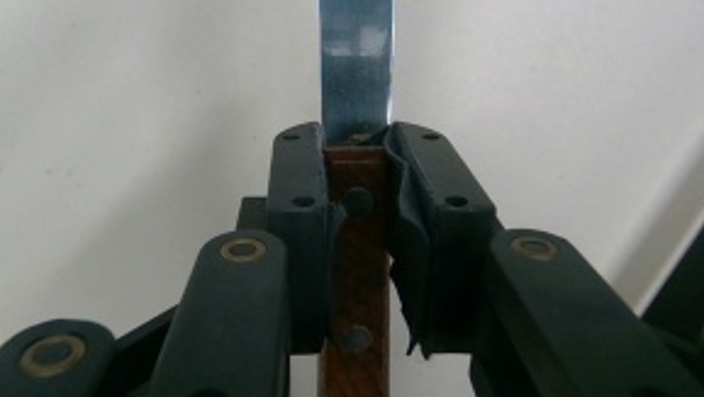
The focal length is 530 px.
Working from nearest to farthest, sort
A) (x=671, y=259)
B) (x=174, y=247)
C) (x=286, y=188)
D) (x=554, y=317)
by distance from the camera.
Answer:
(x=554, y=317) < (x=286, y=188) < (x=174, y=247) < (x=671, y=259)

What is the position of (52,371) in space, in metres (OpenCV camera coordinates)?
(-0.032, 0.019, 0.055)

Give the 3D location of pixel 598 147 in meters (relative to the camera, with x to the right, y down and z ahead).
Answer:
(0.074, -0.016, 0.164)

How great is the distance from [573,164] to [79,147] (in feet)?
0.455

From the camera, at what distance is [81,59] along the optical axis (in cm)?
12.7

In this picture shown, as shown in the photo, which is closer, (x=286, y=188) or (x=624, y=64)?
(x=286, y=188)

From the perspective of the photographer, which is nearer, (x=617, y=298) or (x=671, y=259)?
(x=617, y=298)

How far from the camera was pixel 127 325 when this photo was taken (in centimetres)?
13.3

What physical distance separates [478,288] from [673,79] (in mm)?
129

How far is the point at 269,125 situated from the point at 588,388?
10.4 centimetres

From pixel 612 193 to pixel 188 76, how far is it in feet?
0.423

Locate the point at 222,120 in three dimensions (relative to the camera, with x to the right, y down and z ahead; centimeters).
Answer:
(-3.4, -2.0, 13.6)

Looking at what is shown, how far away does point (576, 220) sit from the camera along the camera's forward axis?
163 millimetres

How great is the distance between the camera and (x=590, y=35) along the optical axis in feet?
0.531

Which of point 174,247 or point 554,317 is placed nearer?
point 554,317

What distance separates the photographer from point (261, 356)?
5.7 cm

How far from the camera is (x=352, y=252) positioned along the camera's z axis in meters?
0.098

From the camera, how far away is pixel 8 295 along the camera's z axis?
0.125 m

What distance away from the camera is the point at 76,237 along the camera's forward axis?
129mm

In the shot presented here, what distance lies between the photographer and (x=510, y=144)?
0.157 metres

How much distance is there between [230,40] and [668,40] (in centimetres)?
13.4

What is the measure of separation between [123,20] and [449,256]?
102 millimetres

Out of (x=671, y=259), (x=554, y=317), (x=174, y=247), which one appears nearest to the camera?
(x=554, y=317)
